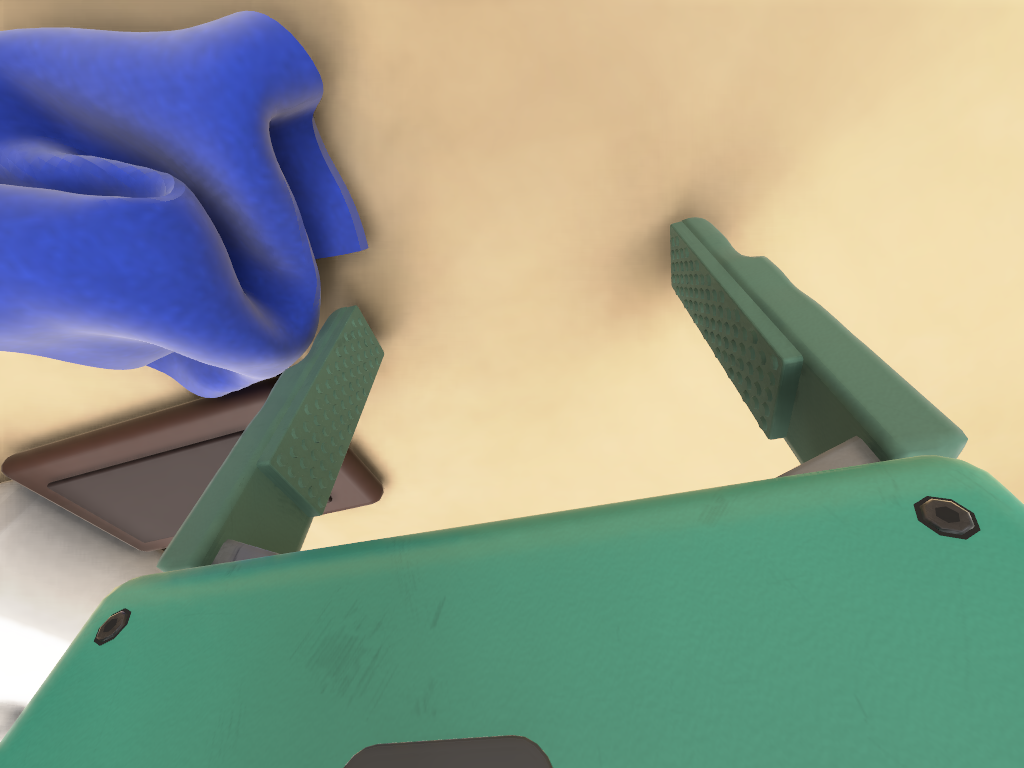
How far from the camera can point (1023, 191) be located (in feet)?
0.424

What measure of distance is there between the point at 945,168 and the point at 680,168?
79 millimetres

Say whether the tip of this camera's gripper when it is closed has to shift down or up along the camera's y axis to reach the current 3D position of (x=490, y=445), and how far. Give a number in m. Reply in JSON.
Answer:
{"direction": "down", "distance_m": 0.060}

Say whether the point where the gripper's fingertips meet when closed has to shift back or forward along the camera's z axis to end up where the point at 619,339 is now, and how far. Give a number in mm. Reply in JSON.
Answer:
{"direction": "forward", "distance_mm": 21}

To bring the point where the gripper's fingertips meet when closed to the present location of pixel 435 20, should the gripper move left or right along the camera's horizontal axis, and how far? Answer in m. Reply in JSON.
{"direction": "left", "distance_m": 0.019}

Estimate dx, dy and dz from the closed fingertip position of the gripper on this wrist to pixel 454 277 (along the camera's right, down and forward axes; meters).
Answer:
(-0.020, -0.007, 0.003)

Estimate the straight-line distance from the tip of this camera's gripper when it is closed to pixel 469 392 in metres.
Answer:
0.054

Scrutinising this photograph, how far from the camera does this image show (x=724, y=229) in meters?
0.136

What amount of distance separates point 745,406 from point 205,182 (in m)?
0.208

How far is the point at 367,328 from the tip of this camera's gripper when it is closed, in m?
0.052

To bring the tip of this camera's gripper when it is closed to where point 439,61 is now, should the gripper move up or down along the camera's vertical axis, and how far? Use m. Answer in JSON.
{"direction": "up", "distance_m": 0.053}

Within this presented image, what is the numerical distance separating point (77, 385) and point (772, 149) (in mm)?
274

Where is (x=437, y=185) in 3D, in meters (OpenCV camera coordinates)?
(-0.023, -0.060, 0.127)

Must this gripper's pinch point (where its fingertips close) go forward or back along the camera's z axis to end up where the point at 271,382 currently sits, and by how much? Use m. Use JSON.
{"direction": "forward", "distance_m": 0.024}

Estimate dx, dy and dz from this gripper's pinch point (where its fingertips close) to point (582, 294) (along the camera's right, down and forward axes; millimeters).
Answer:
(25, -2, 8)

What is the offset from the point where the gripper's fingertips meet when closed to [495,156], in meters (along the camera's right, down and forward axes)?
(-0.005, -0.036, -0.021)

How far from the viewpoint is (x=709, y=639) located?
0.036 meters

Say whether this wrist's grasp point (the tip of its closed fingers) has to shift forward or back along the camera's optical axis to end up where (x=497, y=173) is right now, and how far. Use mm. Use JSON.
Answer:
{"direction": "back", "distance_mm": 18}

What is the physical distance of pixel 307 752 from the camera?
0.124 feet

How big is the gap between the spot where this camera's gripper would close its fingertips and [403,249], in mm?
39
